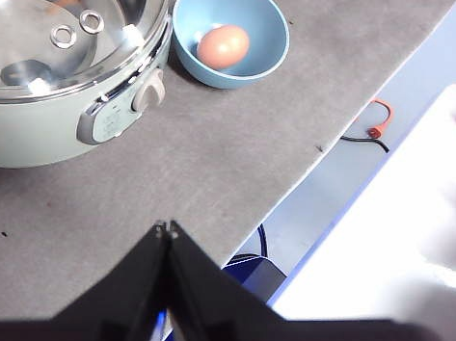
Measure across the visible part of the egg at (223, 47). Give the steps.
True span: about 3.9 cm
Edges: (215, 29), (231, 65)
Span in pixels = sqrt((231 - 215)^2 + (65 - 29)^2) = 39 px
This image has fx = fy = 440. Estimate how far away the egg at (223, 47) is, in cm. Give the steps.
Depth = focal length * true span / span in pixels = 440 * 3.9 / 39 = 44.0 cm
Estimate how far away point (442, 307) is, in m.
0.409
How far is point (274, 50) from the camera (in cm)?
44.0
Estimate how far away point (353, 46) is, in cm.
51.9
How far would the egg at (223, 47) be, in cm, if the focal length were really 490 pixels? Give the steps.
Depth = focal length * true span / span in pixels = 490 * 3.9 / 39 = 49.0 cm
